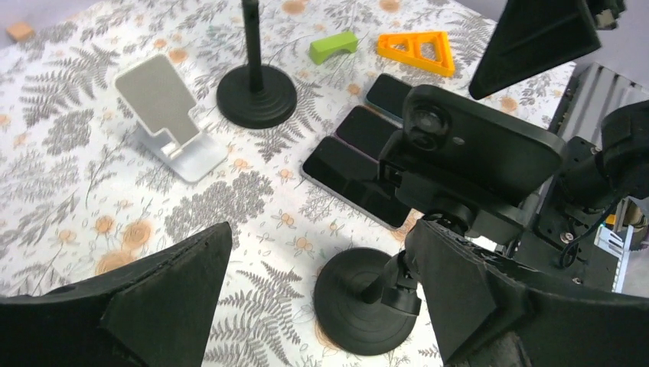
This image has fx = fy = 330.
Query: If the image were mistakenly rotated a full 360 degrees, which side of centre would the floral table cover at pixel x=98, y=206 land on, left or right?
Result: Left
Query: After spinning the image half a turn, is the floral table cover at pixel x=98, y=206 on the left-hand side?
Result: No
